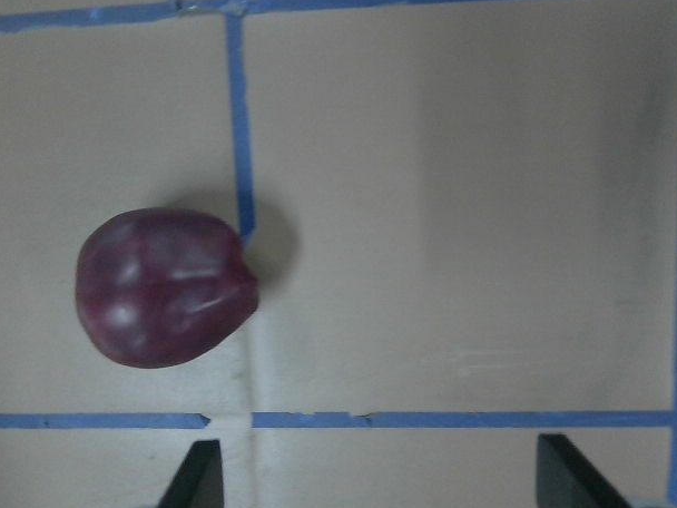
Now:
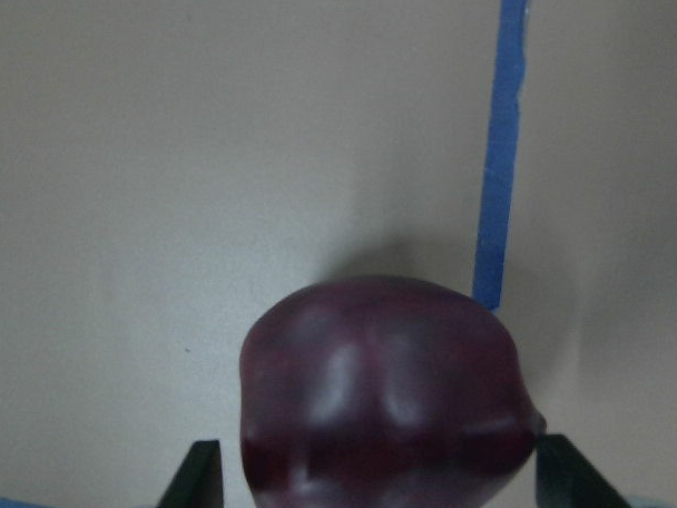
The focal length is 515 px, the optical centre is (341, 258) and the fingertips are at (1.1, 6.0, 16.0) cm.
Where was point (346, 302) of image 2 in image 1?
[133, 220]
